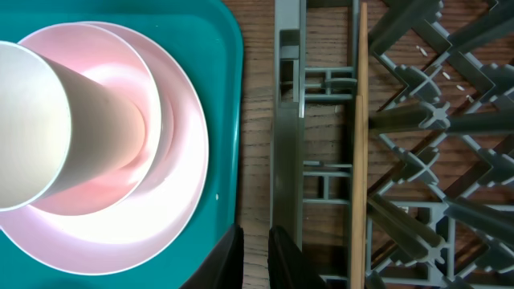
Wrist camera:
left or right of the jaws: the white cup
Answer: left
State whether the teal serving tray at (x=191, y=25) appears left or right of the gripper.
Answer: left
How much does the wrist need to advance for the fingertips to be even with the teal serving tray (inches)?
Answer: about 6 inches
Please report the distance between the lens and the white cup. Give it in inches.
Answer: about 4 inches
